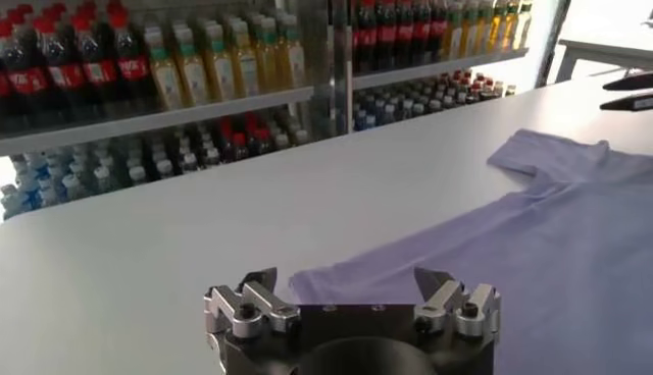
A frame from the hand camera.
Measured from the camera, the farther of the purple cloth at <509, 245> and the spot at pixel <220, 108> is the spot at pixel <220, 108>.
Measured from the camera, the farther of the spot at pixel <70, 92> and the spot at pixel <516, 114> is the spot at pixel <70, 92>.
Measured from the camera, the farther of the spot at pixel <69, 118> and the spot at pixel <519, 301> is the spot at pixel <69, 118>.
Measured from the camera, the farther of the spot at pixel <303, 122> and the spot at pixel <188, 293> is the spot at pixel <303, 122>.
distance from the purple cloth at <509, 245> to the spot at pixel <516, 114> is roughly 40 cm
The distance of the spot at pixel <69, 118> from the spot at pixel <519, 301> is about 101 cm.
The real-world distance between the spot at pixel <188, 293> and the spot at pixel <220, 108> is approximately 74 cm.
